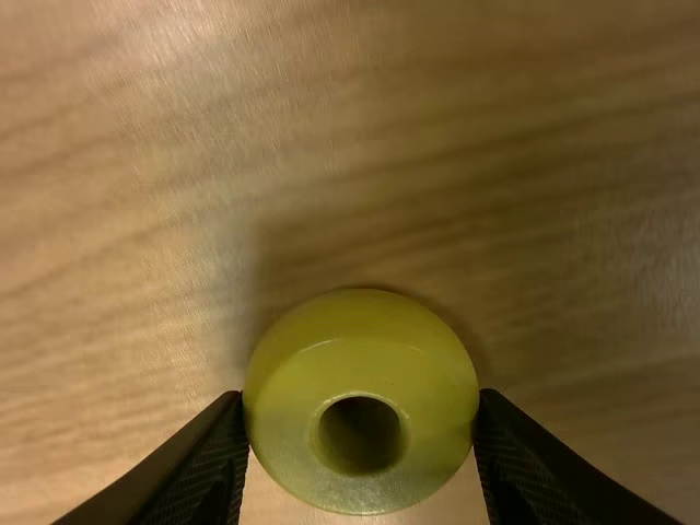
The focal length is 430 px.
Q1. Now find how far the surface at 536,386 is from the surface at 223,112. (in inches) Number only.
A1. 3.6

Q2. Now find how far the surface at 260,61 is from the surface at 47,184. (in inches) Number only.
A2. 2.0

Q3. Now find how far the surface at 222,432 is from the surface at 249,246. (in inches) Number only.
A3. 1.4

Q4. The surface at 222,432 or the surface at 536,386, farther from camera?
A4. surface at 536,386

